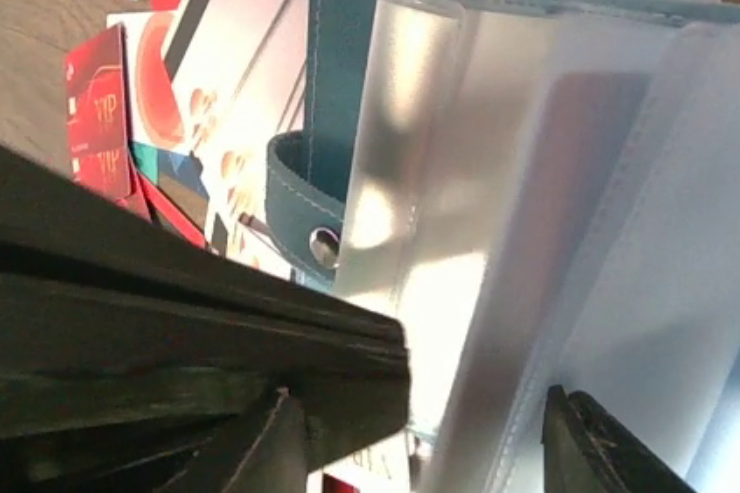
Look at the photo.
Someone directly in front of the camera, looking back at it, wants to face the red VIP credit card located at <95, 128>. Should they turn right or left? Format: JSON
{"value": "right"}
Moving sideways, through which edge could the red VIP credit card located at <95, 128> leave the frame after the shorter trip: left or right? Format: JSON
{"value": "left"}
